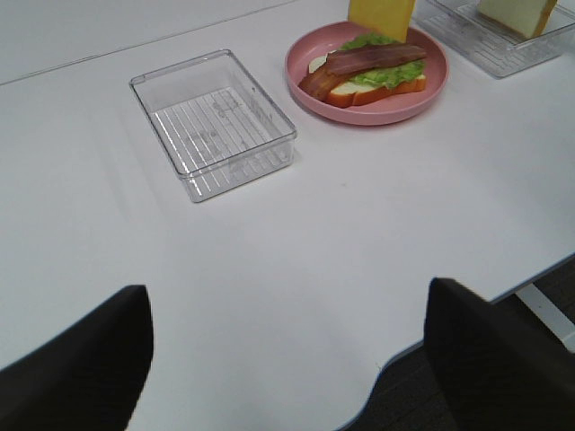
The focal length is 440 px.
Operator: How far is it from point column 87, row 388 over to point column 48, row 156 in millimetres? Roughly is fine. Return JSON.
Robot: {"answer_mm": 508}
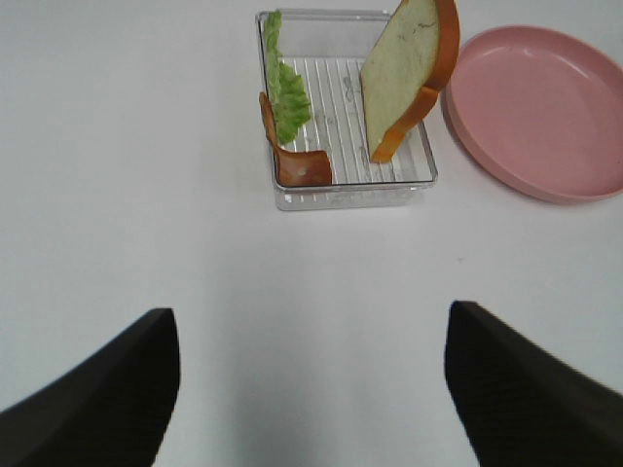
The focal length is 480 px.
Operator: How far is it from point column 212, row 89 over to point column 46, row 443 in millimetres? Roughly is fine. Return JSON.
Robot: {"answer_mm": 417}
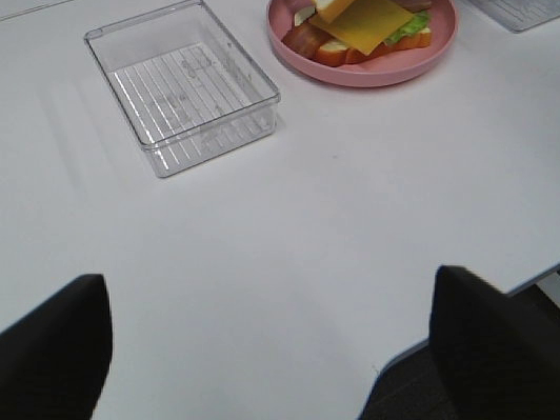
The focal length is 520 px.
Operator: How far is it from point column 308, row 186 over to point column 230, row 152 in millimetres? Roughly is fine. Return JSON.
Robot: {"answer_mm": 84}
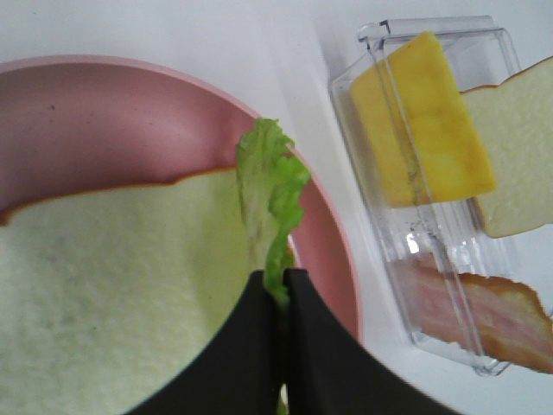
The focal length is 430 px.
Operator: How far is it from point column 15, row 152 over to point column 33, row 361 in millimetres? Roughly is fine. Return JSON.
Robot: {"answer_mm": 77}
